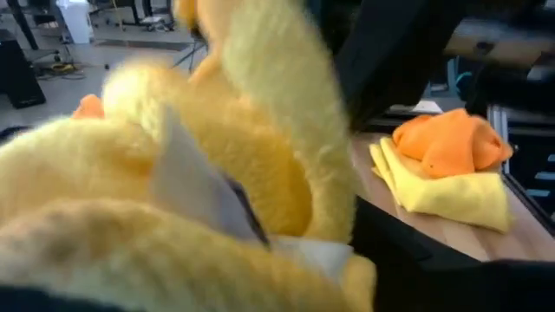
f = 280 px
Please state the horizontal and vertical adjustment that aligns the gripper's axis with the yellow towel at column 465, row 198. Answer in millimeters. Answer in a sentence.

Aligning the claw with the yellow towel at column 465, row 198 in the gripper's own frame takes 220 millimeters right and 110 millimeters down.

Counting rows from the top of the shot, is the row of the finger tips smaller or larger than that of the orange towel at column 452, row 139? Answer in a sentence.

The row number is larger for the finger tips.

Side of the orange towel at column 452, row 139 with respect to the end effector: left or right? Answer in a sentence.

To center on the orange towel at column 452, row 139, the arm must translate right.

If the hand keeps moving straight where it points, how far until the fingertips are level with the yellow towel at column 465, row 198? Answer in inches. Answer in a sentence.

The axial distance from the jaws to the yellow towel at column 465, row 198 is 8.4 inches.

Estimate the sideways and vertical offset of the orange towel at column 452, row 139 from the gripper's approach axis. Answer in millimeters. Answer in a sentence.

To line the gripper up with the orange towel at column 452, row 139 in its own frame, it should move 222 millimeters right and 50 millimeters down.

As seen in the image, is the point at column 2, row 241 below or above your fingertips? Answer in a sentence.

The point at column 2, row 241 appears below the fingertips in the image.

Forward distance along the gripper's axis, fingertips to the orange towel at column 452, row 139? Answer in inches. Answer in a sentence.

In the gripper's forward direction, the gap from the tips to the orange towel at column 452, row 139 measures 10.5 inches.

